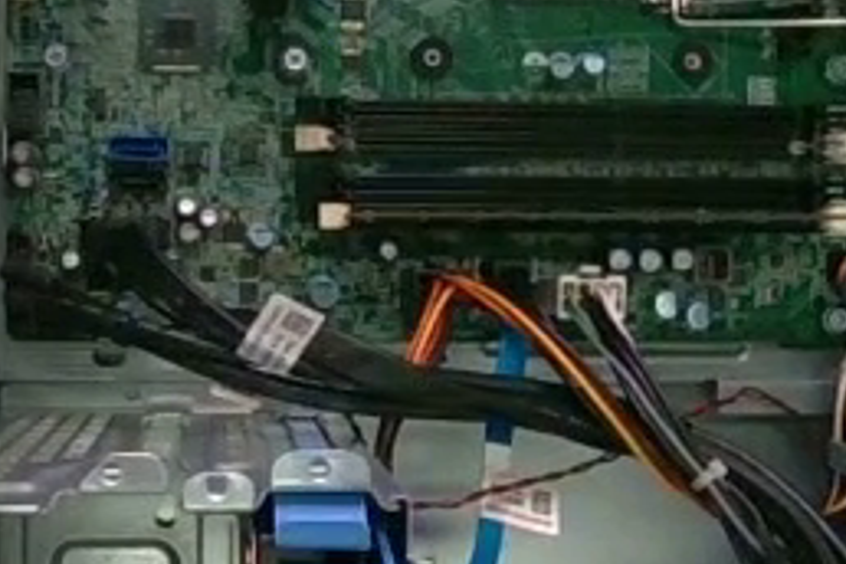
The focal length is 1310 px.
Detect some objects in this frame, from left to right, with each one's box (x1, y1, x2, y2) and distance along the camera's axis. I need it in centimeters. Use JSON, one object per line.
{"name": "black RAM module", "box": [298, 102, 826, 167], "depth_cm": 36.0}
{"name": "black RAM module", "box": [315, 174, 826, 233], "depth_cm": 35.5}

